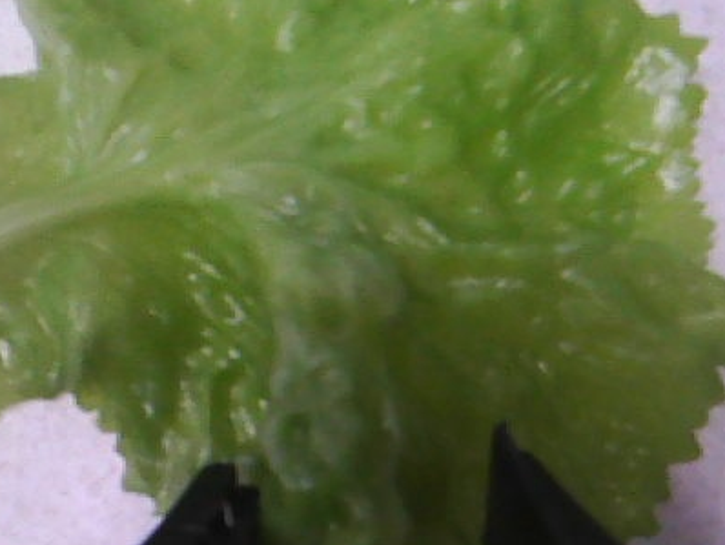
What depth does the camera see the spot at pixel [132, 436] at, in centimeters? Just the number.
12.8

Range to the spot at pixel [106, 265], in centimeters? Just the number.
12.7

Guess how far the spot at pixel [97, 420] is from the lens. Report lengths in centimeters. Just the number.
13.1

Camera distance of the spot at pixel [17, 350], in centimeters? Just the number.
12.7

